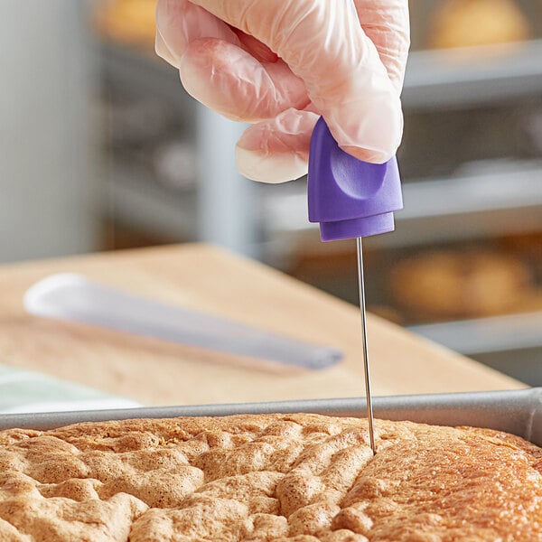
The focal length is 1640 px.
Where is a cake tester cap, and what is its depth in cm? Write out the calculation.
Pixel: (350, 191)
Opposite edges: (311, 138), (384, 232)
Size in pixels = sqrt((384 - 311)^2 + (232 - 138)^2) = 119 px
Real size: about 3.7 cm
Depth = focal length * real size / size in pixels = 1640 * 3.7 / 119 = 51.0 cm
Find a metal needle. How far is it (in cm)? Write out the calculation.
Pixel: (365, 347)
Opposite edges: (358, 238), (374, 452)
Size in pixels = sqrt((374 - 358)^2 + (452 - 238)^2) = 215 px
Real size: about 7.0 cm
Depth = focal length * real size / size in pixels = 1640 * 7.0 / 215 = 53.4 cm
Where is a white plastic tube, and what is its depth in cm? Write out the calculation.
Pixel: (167, 322)
Opposite edges: (26, 292), (338, 359)
Size in pixels = sqrt((338 - 26)^2 + (359 - 292)^2) = 319 px
Real size: about 17.5 cm
Depth = focal length * real size / size in pixels = 1640 * 17.5 / 319 = 90.0 cm
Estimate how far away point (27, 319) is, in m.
0.915
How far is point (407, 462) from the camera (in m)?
0.524
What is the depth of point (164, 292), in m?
0.992
